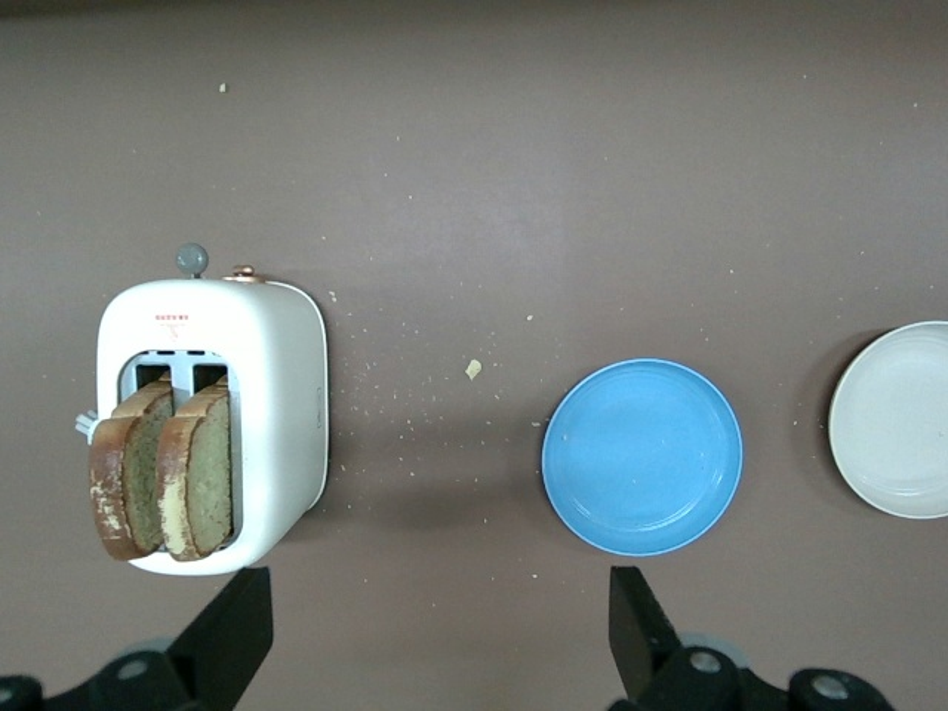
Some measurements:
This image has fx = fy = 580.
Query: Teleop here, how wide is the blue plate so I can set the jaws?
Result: 7.7 in
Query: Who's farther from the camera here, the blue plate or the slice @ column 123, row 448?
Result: the blue plate
